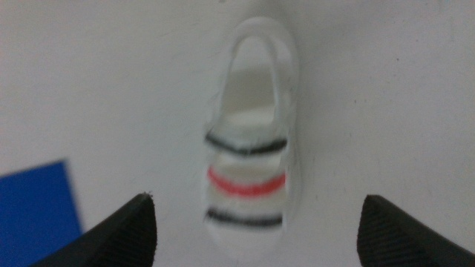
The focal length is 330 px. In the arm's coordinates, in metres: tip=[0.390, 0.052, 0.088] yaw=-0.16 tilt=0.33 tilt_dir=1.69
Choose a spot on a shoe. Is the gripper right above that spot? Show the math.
Shoe: at (251, 148)
Where the gripper would land: (257, 198)
Offset right in the image ≈ -0.004 m
Offset up in the image ≈ 0.023 m
Image right, in the arm's axes = (cos(yaw), sin(yaw)) = (cos(-0.16), sin(-0.16)) = (0.987, -0.159)
Image up, in the arm's axes = (-sin(yaw), cos(yaw)) = (0.159, 0.987)
Move = offset right × image right + offset up × image up = -0.004 × (0.987, -0.159) + 0.023 × (0.159, 0.987) = (0.000, 0.023) m
New position = tip + move = (0.390, 0.052) + (0.000, 0.023) = (0.390, 0.075) m
Distance to move = √(0.000² + 0.023²) = 0.023 m
Lined up (within 0.02 m)? 0.023 ≥ 0.02, so no
